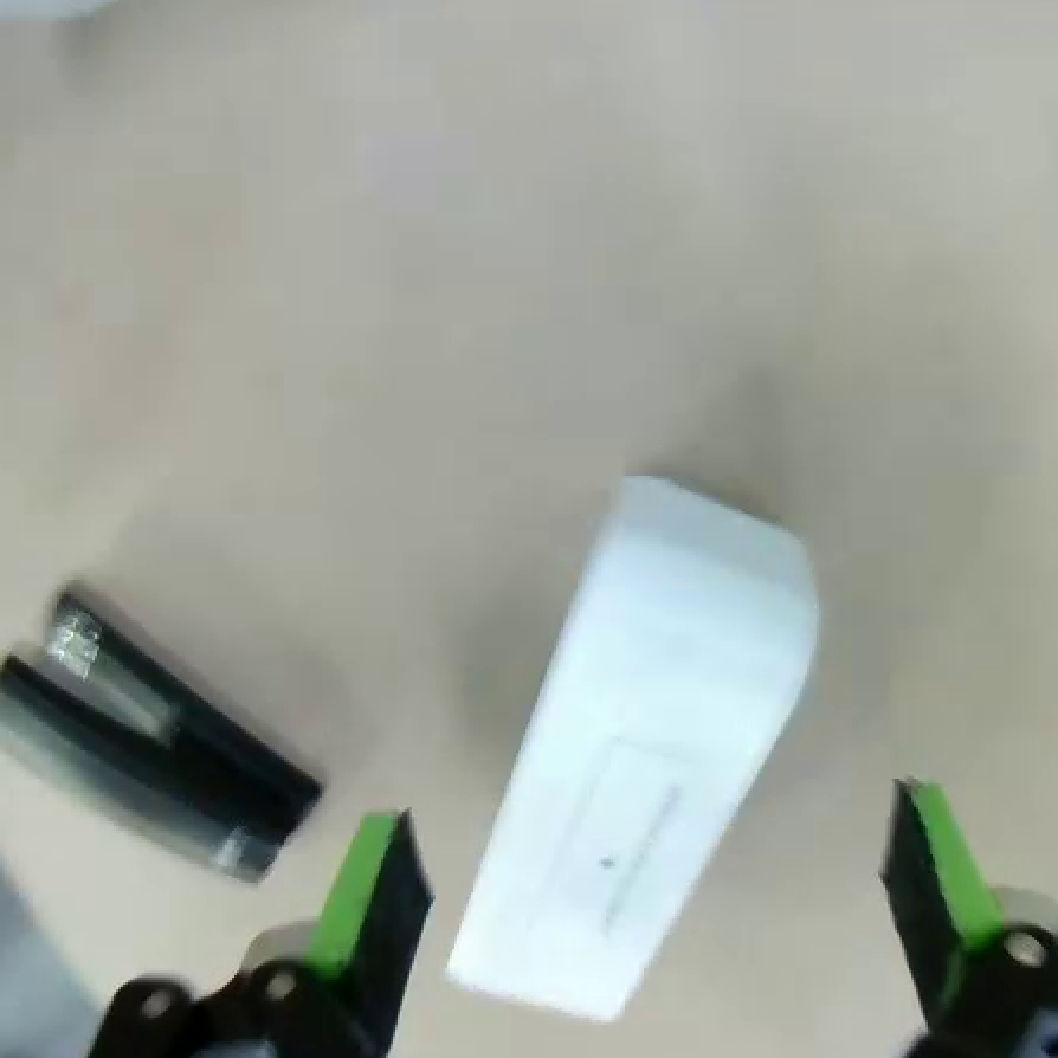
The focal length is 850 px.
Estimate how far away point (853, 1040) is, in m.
0.299
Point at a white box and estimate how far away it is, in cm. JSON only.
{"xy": [659, 720], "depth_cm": 16.9}
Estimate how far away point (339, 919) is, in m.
0.108
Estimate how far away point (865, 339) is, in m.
0.202
